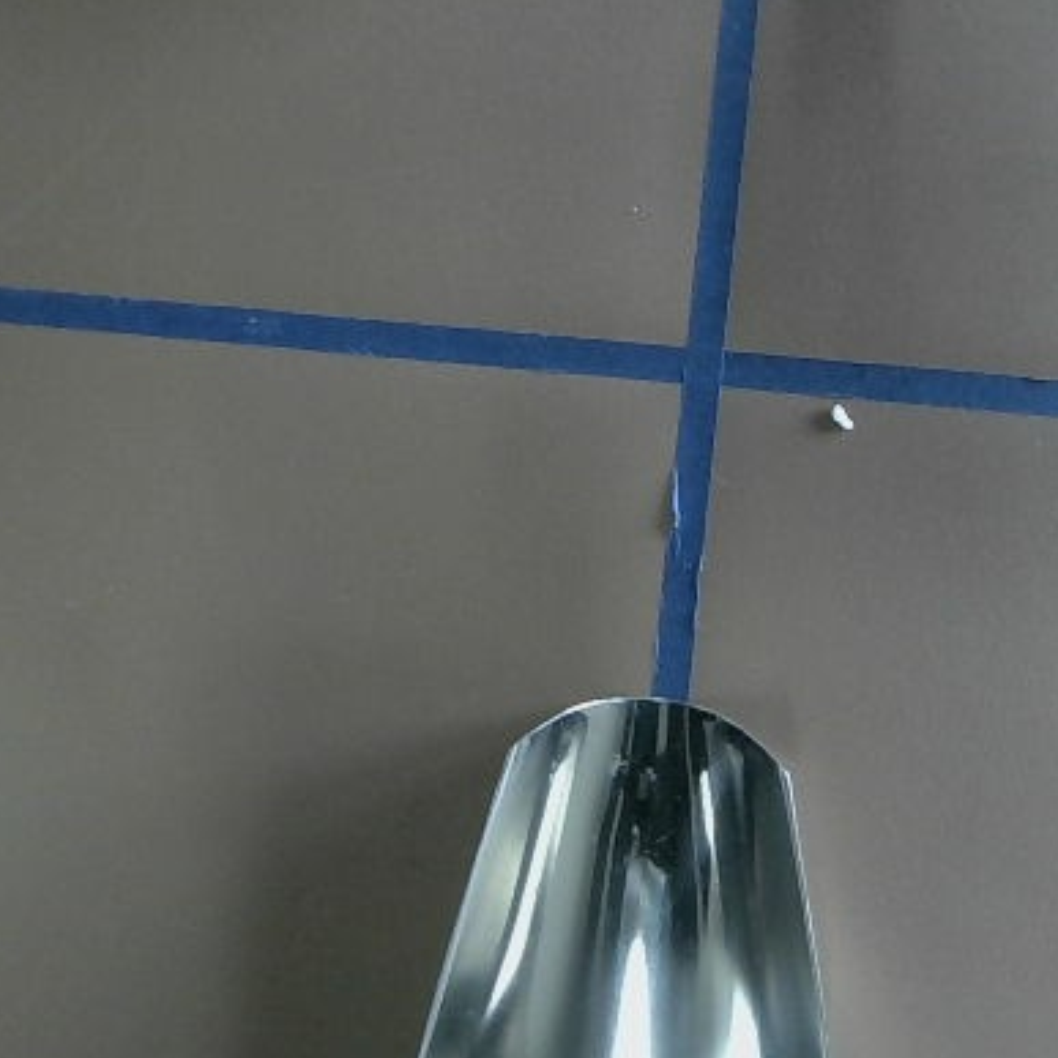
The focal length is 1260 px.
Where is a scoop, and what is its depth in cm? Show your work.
Location: (662, 818)
Edges: (455, 932), (810, 932)
Apparent size = 810 - 455 = 355 px
True size ≈ 8.7 cm
Depth = focal length × true size / apparent size = 1260 × 8.7 / 355 = 30.9 cm
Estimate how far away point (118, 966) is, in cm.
33.0
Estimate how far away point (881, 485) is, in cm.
33.4
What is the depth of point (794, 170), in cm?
34.1
